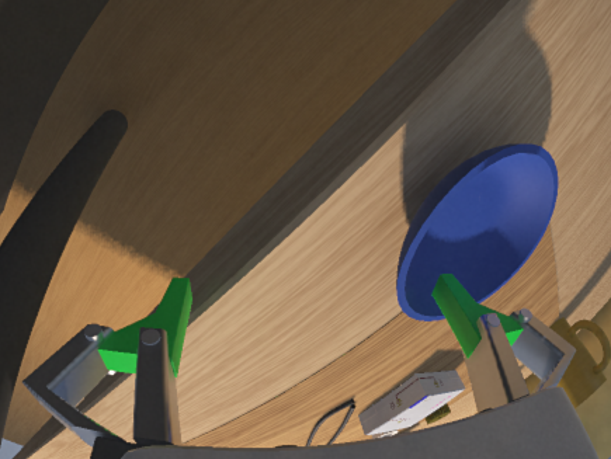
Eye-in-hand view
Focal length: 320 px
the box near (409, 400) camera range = 20.9 cm
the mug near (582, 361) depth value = 24.8 cm
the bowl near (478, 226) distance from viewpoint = 12.2 cm
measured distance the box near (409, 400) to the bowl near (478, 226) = 15.3 cm
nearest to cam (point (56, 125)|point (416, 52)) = point (416, 52)
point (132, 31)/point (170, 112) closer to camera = point (132, 31)
